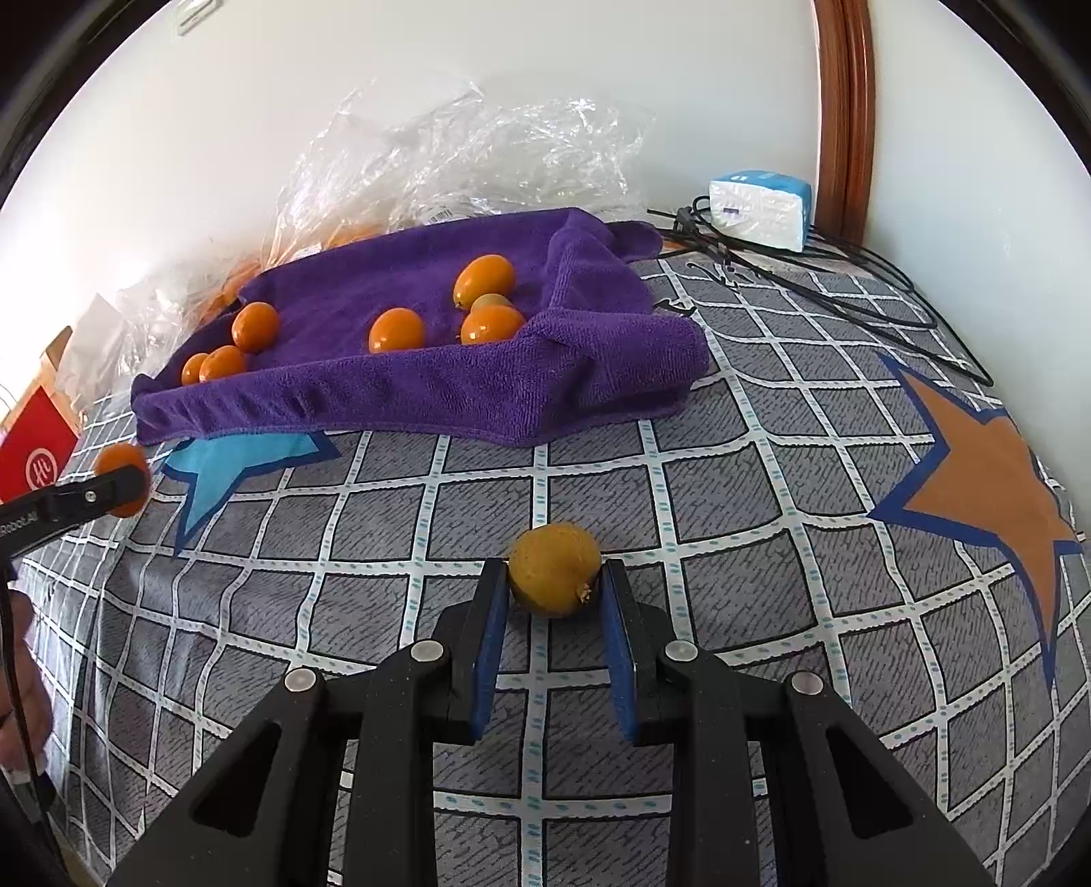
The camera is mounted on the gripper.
<question>I'm wondering whether the round tan-yellow fruit at (554, 561) is less wide than 1 cm. Answer yes or no.</question>
<answer>No</answer>
<question>What's the 3D distance the towel at (592, 355) to the round tan-yellow fruit at (554, 561)? Tell me briefly.</question>
<answer>Around 7.8 cm, point to point.</answer>
<question>Give me the depth of the round tan-yellow fruit at (554, 561). Answer in a sentence.</question>
<answer>It's 10.6 cm away.</answer>
